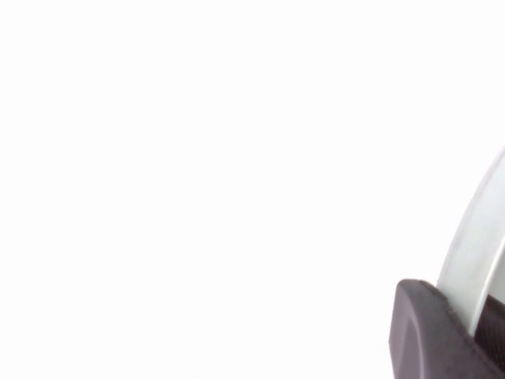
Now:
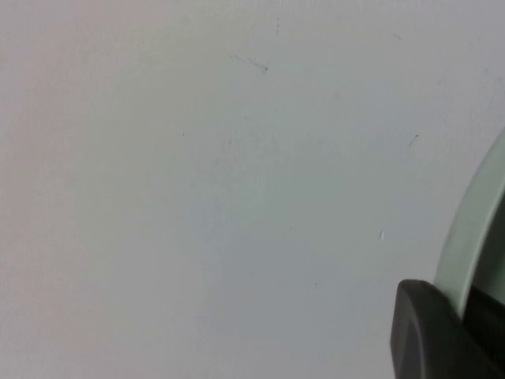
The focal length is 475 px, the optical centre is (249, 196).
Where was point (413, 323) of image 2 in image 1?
on the gripper
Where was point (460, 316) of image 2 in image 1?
on the gripper
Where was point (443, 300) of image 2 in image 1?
on the gripper
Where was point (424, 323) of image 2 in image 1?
on the gripper
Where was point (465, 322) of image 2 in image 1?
on the gripper
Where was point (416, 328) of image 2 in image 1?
on the gripper
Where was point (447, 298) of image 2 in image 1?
on the gripper
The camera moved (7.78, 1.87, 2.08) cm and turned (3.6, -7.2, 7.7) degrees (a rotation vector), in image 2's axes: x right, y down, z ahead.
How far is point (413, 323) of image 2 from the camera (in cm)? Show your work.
Same point in image 1: it moves with the camera, so can't triangulate
Depth by eye ~ 9.5 cm
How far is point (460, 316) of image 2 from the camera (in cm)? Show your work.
Same point in image 1: it moves with the camera, so can't triangulate
Depth by eye ~ 9.3 cm
